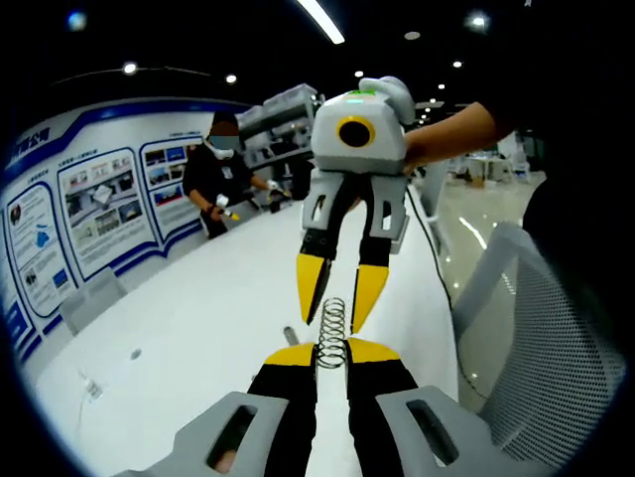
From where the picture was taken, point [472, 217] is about 2.56 meters away.
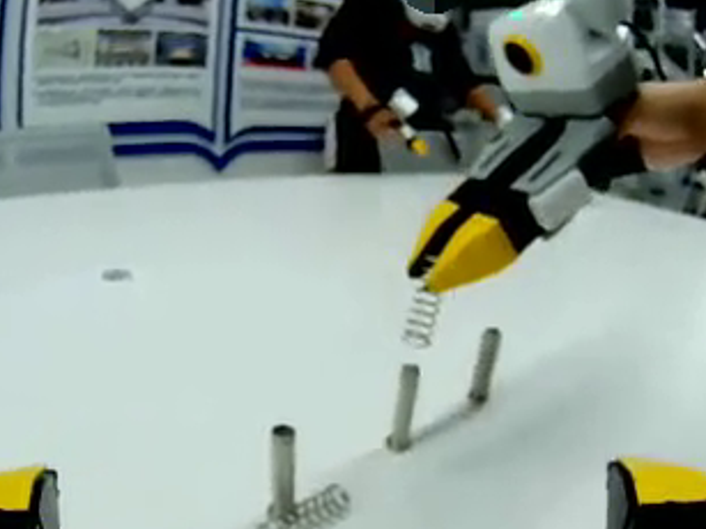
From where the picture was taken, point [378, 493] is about 0.25 meters away.
